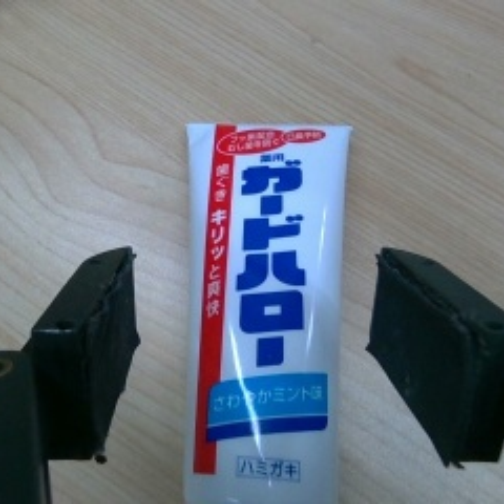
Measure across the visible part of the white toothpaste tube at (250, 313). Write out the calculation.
Physical size ~ 4.1 cm
Edge pixels: (193, 313), (340, 314)
Size in the image = sqrt((340 - 193)**2 + (314 - 313)**2) = 147 px
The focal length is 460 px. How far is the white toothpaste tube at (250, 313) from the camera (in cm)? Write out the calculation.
Depth = focal length * physical size / size in the image = 460 * 4.1 / 147 = 12.8 cm
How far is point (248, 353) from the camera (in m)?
0.12
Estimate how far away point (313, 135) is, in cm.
16.1
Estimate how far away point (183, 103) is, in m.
0.19
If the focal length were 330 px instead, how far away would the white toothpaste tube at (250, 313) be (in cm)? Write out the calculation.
Depth = focal length * physical size / size in the image = 330 * 4.1 / 147 = 9.2 cm
